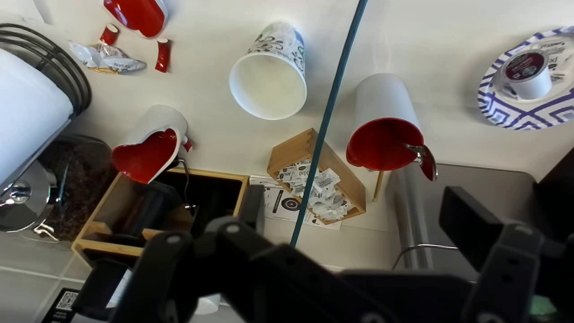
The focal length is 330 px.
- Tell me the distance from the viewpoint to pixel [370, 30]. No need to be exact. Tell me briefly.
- The estimated depth of pixel [370, 30] from the camera is 417 mm.
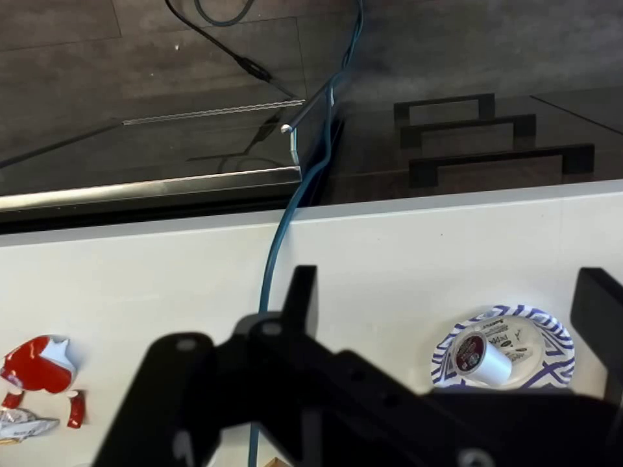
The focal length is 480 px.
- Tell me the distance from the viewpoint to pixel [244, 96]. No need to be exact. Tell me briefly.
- The estimated depth of pixel [244, 96] from the camera is 1519 mm.
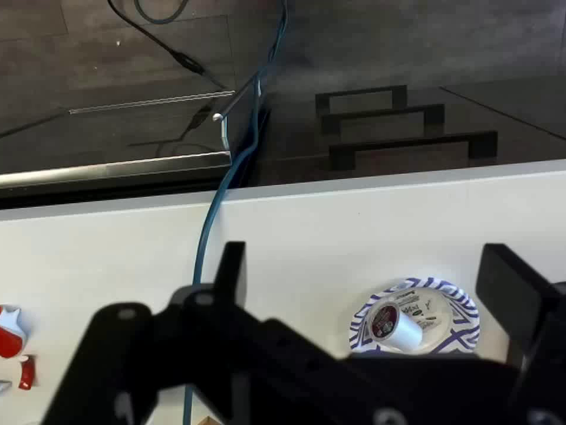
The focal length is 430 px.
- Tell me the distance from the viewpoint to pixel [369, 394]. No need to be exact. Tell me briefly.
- The estimated depth of pixel [369, 394] from the camera is 74 mm.
